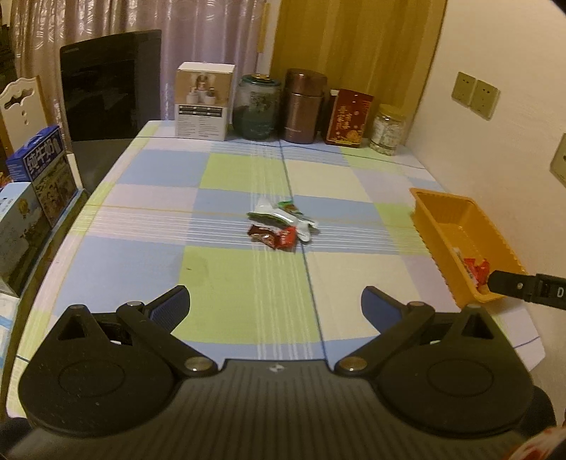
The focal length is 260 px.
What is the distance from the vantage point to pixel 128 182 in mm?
464

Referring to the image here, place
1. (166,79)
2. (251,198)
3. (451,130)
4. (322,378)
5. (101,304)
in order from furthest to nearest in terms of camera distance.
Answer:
(166,79) → (451,130) → (251,198) → (101,304) → (322,378)

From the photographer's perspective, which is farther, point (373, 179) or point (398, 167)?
point (398, 167)

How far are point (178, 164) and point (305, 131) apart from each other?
1.135 ft

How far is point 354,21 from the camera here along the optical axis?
55.6cm

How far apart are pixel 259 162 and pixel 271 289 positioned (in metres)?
0.338

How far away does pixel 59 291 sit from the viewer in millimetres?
264

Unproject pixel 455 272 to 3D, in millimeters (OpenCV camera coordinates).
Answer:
(288, 78, 347)

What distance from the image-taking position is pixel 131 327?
0.073 metres

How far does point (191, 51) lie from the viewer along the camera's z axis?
124.6 cm

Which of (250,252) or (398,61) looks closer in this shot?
(250,252)

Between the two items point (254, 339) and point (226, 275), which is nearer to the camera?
point (254, 339)

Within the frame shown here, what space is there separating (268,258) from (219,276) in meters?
0.079

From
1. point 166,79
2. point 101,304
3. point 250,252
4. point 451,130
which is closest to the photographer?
point 101,304

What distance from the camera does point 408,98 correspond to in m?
0.724

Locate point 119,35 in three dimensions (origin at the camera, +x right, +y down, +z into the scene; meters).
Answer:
(-0.474, -0.574, 0.547)

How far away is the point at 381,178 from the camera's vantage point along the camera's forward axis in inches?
24.51

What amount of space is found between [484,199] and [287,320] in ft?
1.850

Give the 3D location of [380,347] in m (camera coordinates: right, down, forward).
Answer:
(0.030, 0.036, 0.067)

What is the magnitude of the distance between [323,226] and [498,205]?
1.449 ft

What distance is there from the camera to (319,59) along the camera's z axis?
0.634 meters

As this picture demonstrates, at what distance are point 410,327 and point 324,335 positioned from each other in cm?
24.6

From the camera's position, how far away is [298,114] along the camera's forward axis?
651 millimetres
